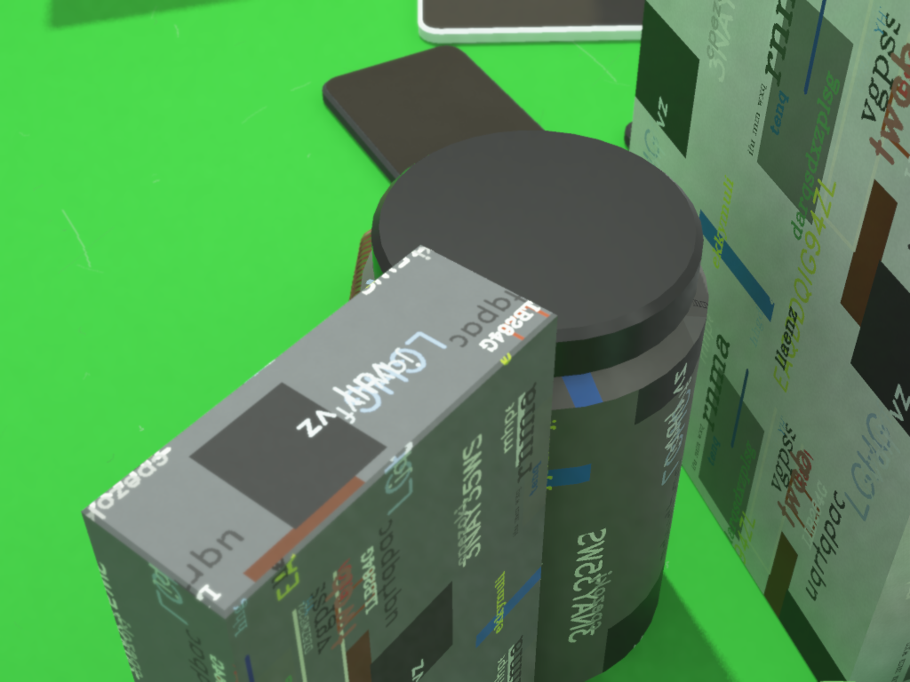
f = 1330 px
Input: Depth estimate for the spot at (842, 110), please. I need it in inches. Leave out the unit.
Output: 12.2
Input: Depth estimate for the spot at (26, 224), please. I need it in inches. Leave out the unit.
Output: 21.8
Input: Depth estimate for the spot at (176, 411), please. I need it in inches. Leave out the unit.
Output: 18.7
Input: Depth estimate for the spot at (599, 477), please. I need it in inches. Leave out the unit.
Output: 12.8
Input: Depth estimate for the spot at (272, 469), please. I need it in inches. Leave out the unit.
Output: 9.2
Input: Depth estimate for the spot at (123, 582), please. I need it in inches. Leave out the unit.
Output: 9.3
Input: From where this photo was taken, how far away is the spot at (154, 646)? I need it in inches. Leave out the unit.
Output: 9.6
